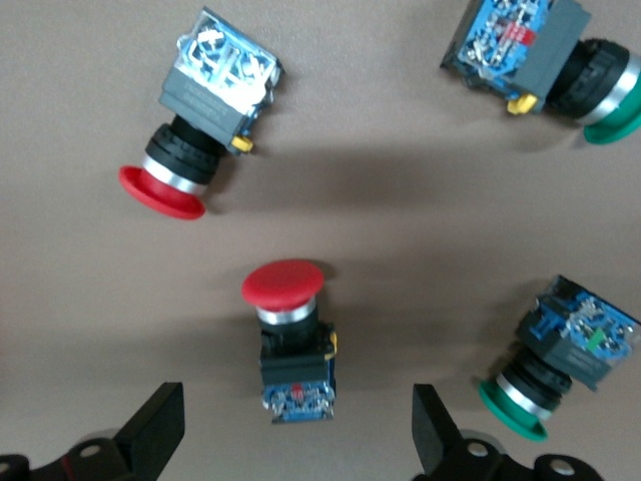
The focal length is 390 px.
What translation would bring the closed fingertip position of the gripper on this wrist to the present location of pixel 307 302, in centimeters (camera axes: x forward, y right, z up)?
(1.8, 0.3, 3.5)

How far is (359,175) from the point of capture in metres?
0.19

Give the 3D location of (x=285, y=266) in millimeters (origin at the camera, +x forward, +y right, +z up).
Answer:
(196, -19, -11)

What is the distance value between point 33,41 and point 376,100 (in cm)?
15.3

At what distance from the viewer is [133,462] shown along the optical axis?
0.11 metres

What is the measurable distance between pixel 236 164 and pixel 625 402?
0.26 metres

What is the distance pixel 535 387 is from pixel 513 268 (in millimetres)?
60

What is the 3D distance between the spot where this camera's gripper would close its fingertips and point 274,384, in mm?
29

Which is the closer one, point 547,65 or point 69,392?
point 547,65

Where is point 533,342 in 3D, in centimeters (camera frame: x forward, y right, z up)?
(19.3, 10.5, -4.9)

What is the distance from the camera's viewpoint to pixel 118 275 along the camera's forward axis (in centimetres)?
20.4

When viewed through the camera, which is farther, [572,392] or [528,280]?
[572,392]

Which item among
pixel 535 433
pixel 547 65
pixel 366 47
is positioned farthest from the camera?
pixel 535 433

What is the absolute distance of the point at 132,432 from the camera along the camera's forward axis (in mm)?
115

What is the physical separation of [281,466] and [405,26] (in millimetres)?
252

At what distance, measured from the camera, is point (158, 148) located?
15.7cm

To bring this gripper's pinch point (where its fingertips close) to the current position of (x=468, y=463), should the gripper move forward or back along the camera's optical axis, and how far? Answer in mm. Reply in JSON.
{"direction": "back", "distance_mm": 66}

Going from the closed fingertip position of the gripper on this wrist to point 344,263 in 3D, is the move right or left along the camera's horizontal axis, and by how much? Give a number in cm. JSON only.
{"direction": "right", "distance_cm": 2.1}

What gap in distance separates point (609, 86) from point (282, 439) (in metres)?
0.24

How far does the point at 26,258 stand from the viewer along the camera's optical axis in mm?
201

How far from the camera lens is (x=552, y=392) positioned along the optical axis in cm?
19.0

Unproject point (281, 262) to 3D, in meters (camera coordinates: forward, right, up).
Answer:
(0.200, -0.021, -0.009)

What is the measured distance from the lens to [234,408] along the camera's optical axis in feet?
0.75

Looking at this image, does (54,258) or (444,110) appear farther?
(54,258)

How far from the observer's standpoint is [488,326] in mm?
211

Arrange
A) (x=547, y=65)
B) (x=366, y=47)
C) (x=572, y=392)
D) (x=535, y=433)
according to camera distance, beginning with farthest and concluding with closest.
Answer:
(x=572, y=392), (x=535, y=433), (x=366, y=47), (x=547, y=65)

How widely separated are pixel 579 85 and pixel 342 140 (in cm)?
9.8
